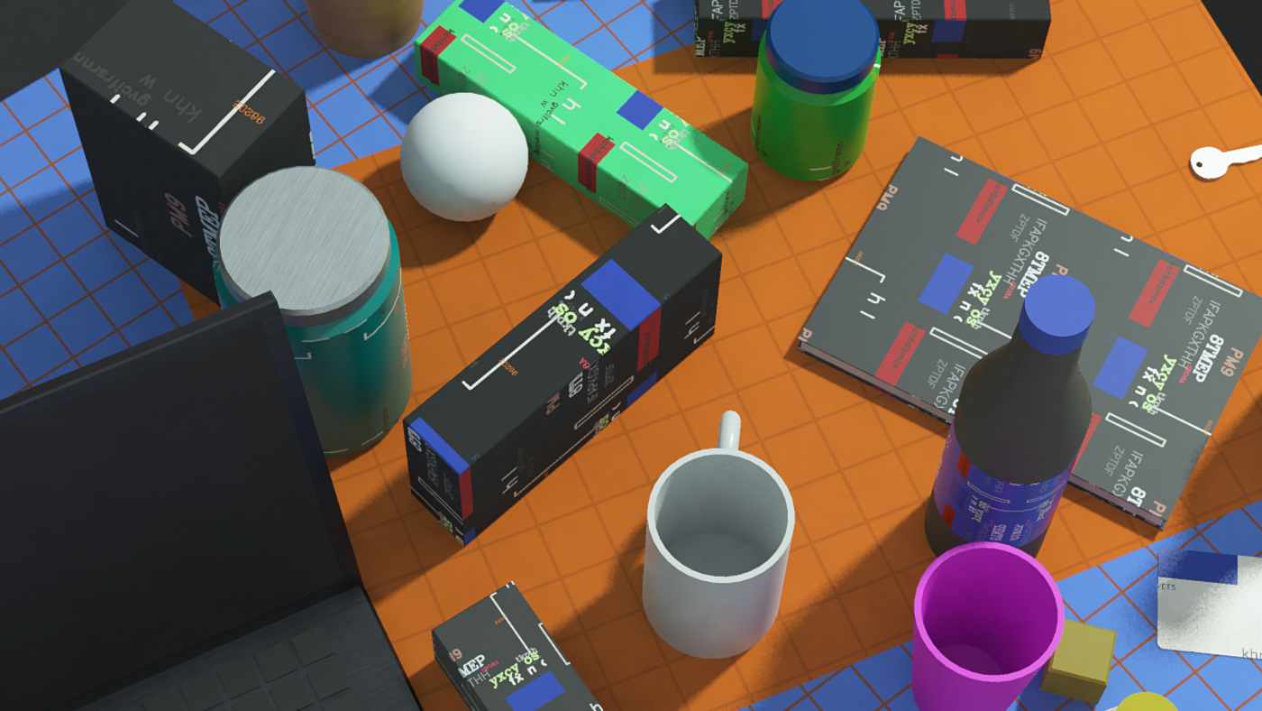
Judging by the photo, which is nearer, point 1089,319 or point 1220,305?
point 1089,319

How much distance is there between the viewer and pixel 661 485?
4.055 ft

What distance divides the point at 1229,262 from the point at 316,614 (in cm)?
51.4

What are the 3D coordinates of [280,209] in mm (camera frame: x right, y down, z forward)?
(-162, -68, 1236)

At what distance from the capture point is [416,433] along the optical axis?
1.258 meters

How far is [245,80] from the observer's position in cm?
126.9

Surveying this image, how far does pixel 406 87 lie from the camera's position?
144.9 centimetres

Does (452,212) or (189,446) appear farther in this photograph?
(452,212)

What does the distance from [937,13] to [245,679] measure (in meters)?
0.512

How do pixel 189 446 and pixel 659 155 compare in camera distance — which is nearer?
pixel 189 446

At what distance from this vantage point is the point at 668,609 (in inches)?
49.84

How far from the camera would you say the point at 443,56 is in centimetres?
141.3

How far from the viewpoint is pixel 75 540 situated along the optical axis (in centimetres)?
120.0

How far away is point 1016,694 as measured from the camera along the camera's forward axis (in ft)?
4.048

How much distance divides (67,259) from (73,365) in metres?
0.063

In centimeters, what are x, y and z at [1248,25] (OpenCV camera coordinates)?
(42.3, -22.6, 182.4)

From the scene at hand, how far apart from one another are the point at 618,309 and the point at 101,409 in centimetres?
26.4

